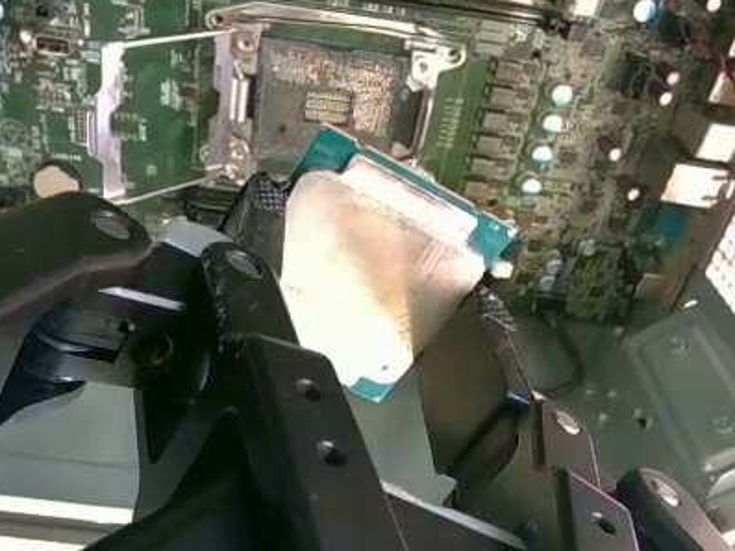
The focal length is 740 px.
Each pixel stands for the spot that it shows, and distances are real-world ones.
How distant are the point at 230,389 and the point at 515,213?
26.6cm

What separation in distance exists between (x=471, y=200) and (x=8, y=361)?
265 millimetres

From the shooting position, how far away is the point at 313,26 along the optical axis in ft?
0.945

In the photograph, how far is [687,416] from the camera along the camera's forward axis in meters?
0.274

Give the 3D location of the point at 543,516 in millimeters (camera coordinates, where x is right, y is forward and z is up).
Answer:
(22, 94, -31)

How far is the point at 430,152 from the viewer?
32.0 centimetres

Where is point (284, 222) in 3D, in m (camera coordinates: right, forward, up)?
(-0.015, 0.134, 0.010)

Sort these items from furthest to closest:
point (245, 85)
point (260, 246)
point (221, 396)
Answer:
1. point (245, 85)
2. point (260, 246)
3. point (221, 396)

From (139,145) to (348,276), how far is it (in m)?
0.199

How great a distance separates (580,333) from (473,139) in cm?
11.4

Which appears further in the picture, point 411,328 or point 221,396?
point 411,328

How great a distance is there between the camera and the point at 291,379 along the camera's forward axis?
85mm

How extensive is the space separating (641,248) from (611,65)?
0.089 metres

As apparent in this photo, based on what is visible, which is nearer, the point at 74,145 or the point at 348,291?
the point at 348,291

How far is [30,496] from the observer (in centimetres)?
21.8

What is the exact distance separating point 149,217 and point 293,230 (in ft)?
0.689

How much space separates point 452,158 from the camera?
322mm

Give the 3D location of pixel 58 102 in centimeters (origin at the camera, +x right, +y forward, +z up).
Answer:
(-12.9, 30.1, 7.2)

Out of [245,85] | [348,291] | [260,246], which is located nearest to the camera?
[260,246]

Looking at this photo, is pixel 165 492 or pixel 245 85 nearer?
pixel 165 492

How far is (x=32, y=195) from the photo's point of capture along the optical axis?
325mm

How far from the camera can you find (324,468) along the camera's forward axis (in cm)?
7.4

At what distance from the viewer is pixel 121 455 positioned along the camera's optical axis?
0.246m
